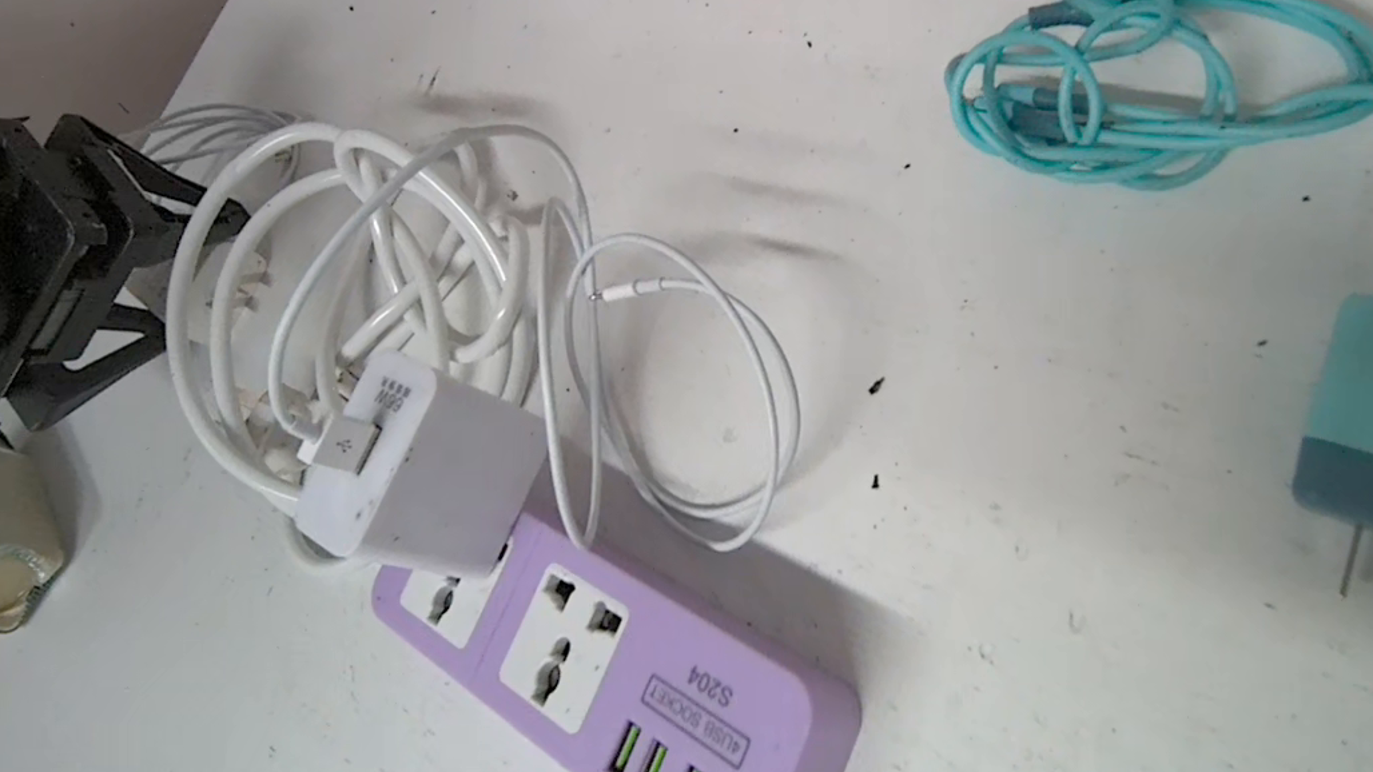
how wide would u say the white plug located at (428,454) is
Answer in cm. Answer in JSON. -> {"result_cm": 6}
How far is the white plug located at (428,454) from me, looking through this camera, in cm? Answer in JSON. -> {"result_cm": 24}
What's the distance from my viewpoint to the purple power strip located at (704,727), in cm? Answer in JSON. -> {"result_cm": 23}
